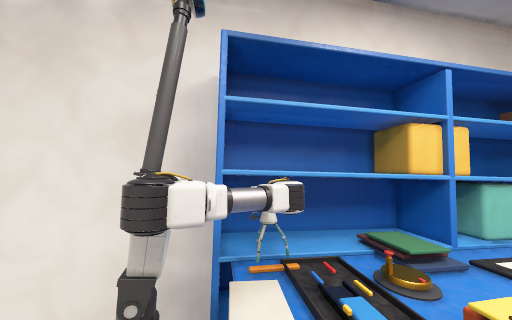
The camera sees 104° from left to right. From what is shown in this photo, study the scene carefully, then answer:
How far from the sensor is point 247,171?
1.08m

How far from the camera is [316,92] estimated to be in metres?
1.64

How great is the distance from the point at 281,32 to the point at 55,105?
176.6cm

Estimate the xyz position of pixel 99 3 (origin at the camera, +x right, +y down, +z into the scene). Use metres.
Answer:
(-1.137, -1.137, 1.466)

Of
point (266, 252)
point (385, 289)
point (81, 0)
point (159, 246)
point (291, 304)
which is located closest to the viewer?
point (159, 246)

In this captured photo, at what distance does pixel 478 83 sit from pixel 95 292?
320.7 centimetres

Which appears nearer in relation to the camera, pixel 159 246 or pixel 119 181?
pixel 159 246

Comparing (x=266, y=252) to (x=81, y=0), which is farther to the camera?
(x=81, y=0)

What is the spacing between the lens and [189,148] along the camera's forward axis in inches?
59.80

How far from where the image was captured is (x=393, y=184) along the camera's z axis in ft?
5.64

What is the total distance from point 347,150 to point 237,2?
151.2 cm

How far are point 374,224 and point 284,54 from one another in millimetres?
1493

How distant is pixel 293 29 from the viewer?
172.6 centimetres

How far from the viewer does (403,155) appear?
137.5 centimetres

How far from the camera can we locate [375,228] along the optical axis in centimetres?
166.6

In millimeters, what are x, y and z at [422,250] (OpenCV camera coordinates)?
(806, 438, 977)

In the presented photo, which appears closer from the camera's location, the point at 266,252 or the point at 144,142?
the point at 266,252

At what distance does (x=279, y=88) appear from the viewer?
1.59m

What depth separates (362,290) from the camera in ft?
2.47

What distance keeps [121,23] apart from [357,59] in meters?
1.69

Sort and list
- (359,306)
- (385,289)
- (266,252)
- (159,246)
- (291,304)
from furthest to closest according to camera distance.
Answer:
1. (266,252)
2. (385,289)
3. (291,304)
4. (359,306)
5. (159,246)

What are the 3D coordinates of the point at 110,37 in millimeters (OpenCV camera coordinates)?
(-1057, -890, 1466)

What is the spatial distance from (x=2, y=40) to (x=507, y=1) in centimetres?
409.7
